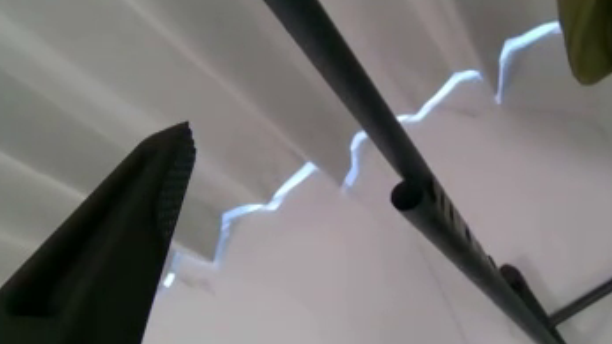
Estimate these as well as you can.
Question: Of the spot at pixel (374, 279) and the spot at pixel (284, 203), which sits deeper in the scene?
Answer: The spot at pixel (284, 203)

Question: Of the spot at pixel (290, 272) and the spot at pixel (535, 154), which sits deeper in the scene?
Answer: The spot at pixel (290, 272)

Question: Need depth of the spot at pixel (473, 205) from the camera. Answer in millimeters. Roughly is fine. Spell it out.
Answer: One thousand one hundred sixty-five millimetres

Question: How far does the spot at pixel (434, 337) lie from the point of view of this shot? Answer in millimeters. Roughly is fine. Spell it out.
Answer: One thousand eighty-six millimetres

